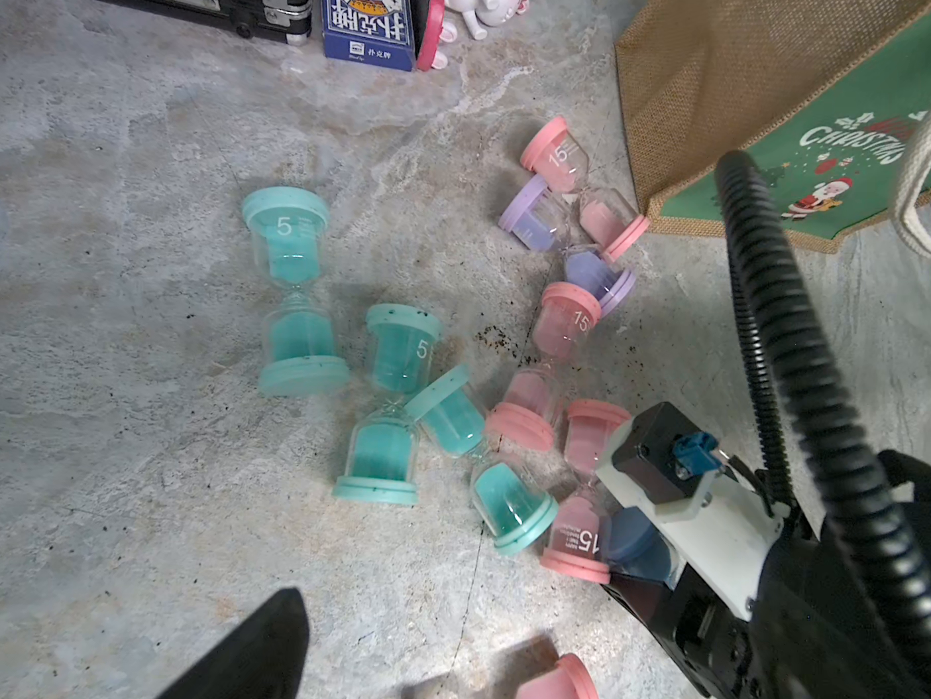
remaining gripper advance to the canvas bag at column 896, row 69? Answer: Close to 218 millimeters.
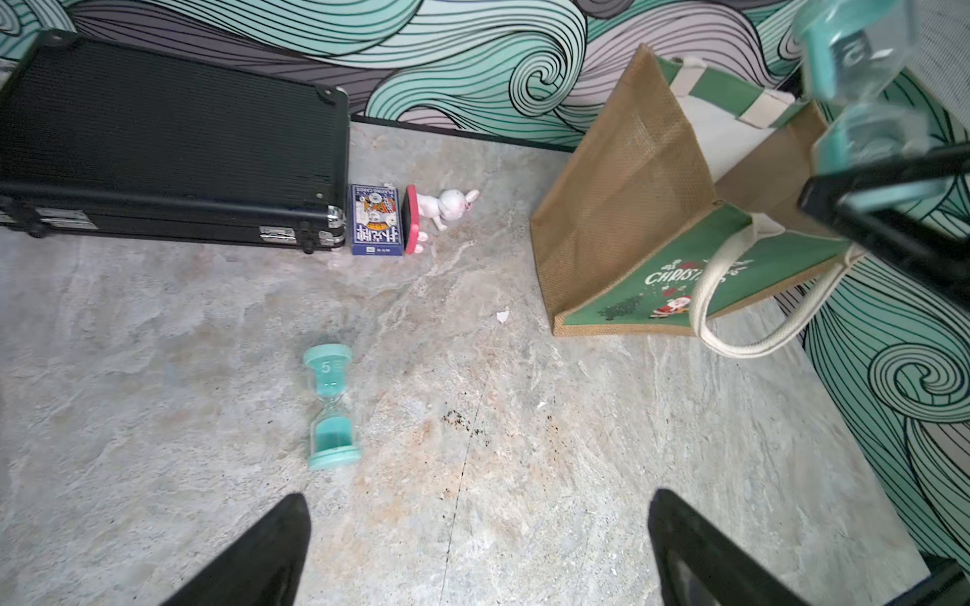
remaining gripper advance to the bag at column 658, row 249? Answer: Close to 232 millimeters.
